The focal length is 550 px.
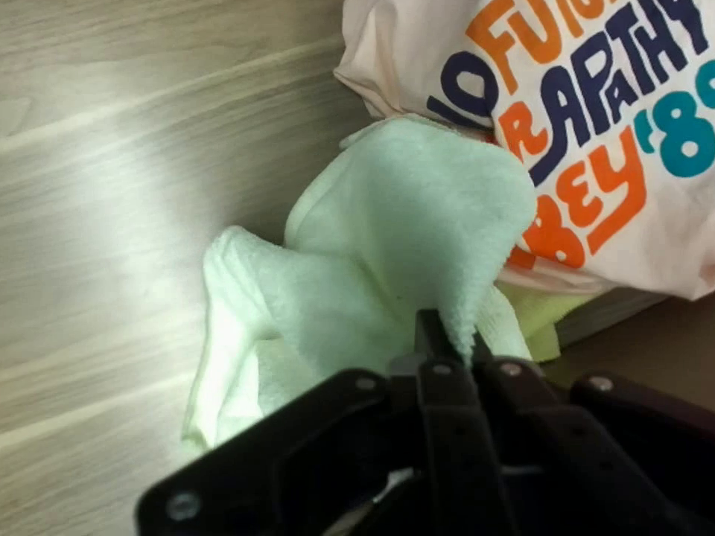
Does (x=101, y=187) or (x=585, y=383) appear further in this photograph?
(x=101, y=187)

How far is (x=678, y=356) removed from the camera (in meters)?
0.331

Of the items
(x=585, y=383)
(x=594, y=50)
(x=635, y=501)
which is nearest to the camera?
(x=635, y=501)

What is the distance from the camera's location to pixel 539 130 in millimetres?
294

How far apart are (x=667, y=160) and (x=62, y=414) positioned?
1.337 ft

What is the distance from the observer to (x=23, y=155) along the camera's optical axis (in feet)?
1.064

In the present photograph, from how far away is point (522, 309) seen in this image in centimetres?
35.9

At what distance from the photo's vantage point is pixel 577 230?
31.6cm

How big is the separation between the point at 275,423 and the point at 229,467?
1.4cm

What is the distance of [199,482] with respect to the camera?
89 mm

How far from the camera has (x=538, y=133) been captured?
0.964 ft

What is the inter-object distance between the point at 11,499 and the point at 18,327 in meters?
0.115

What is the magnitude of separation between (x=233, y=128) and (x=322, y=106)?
5.8 cm

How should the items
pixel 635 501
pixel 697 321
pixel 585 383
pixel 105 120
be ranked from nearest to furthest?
pixel 635 501, pixel 585 383, pixel 105 120, pixel 697 321

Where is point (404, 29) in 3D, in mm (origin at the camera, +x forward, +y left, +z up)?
(304, -26, 132)

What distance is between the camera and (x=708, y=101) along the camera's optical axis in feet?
1.044

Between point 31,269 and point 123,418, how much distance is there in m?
0.111

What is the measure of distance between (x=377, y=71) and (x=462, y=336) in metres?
0.219

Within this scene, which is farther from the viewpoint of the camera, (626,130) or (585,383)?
(626,130)

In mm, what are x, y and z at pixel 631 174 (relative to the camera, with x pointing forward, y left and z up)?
(325, -161, 55)

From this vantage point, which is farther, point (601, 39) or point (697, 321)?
point (697, 321)

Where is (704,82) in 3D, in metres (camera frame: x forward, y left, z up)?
(0.317, -0.198, 0.106)

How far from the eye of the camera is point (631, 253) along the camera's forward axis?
33.3 centimetres
